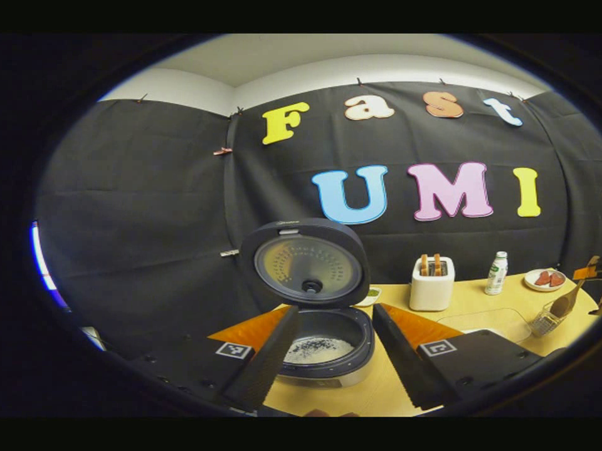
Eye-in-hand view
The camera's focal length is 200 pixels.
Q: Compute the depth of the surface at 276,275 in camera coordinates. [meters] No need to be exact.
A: 0.43
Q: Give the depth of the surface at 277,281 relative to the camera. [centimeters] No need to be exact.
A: 43
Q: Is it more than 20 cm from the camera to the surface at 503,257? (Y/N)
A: Y
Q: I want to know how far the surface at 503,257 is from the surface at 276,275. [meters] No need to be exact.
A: 0.71
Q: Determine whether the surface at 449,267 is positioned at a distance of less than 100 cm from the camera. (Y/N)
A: Y
